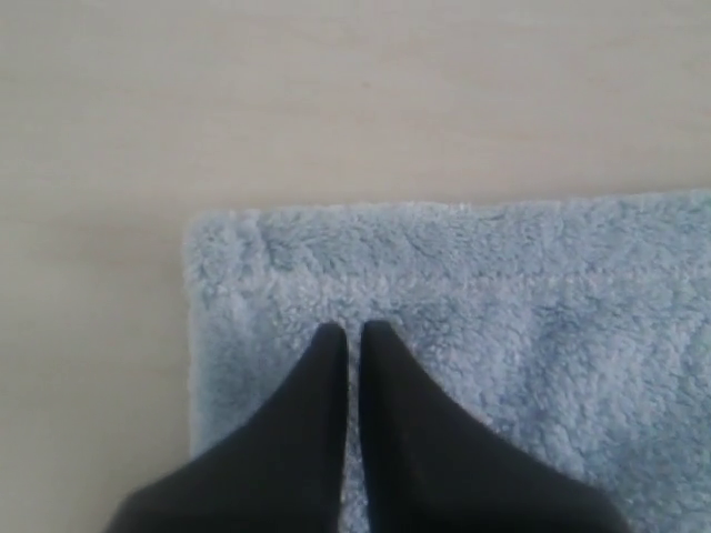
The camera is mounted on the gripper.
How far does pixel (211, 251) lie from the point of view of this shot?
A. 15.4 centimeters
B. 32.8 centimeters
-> A.
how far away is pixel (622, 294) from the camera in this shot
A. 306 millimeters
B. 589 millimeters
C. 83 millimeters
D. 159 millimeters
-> D.
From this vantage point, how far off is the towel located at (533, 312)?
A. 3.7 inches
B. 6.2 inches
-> B.
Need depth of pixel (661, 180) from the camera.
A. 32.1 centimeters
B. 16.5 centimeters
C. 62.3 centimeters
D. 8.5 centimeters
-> B.
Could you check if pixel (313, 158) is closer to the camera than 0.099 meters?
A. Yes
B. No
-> B.
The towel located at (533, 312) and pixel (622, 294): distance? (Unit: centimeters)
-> 2.6 centimeters.
